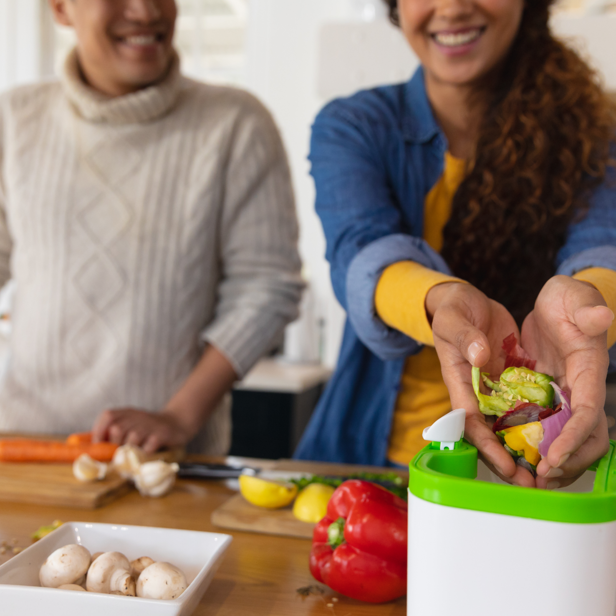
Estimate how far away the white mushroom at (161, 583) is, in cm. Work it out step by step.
Edge pixels: (135, 583), (187, 583)
True span ≈ 4.3 cm
Span in the image = 187 - 135 = 52 px
Focal length ≈ 760 px
Distance from the camera = focal length · true span / span in the image = 760 · 4.3 / 52 = 62.8 cm
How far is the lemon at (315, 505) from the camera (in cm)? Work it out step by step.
Edge pixels: (319, 483), (305, 522)
True span ≈ 5.0 cm
Span in the image = √((319 - 305)² + (522 - 483)²) = 41 px
Distance from the camera = focal length · true span / span in the image = 760 · 5.0 / 41 = 92.7 cm
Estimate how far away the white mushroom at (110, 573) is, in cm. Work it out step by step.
Edge pixels: (86, 581), (134, 581)
True span ≈ 4.2 cm
Span in the image = 134 - 86 = 48 px
Distance from the camera = focal length · true span / span in the image = 760 · 4.2 / 48 = 66.5 cm
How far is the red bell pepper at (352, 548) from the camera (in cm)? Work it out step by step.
Edge pixels: (358, 479), (358, 599)
True span ≈ 11.2 cm
Span in the image = 599 - 479 = 120 px
Distance from the camera = focal length · true span / span in the image = 760 · 11.2 / 120 = 70.9 cm
